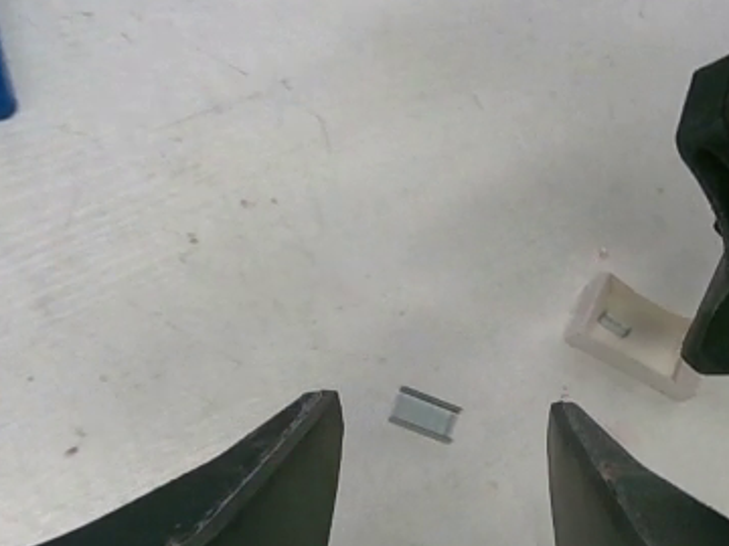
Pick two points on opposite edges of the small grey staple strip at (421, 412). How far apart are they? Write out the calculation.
True span ≈ 2.3 cm
Endpoints: (395, 403), (454, 425)
Span in the image = √((454 − 395)² + (425 − 403)²) = 63 px
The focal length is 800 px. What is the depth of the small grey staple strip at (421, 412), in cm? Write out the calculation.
Distance from the camera = focal length × true span / span in the image = 800 × 2.3 / 63 = 29.2 cm
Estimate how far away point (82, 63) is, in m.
0.304
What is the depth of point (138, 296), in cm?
28.2
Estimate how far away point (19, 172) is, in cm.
28.5
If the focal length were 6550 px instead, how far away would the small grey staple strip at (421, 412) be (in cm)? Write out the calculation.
Distance from the camera = focal length × true span / span in the image = 6550 × 2.3 / 63 = 239.1 cm
